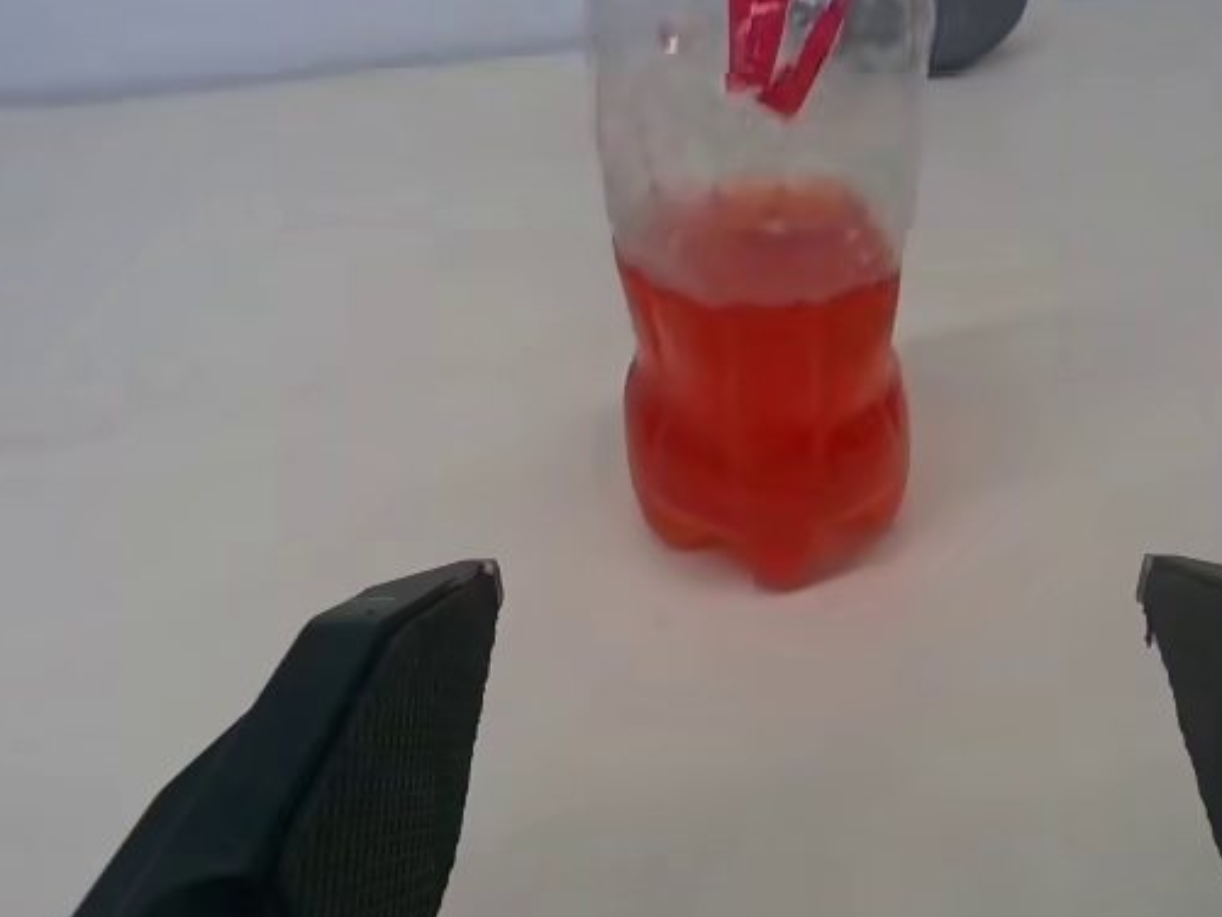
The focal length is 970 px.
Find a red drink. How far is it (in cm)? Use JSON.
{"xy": [764, 391], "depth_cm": 18.1}
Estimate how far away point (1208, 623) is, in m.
0.09
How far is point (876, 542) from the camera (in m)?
0.21
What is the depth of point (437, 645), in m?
0.08
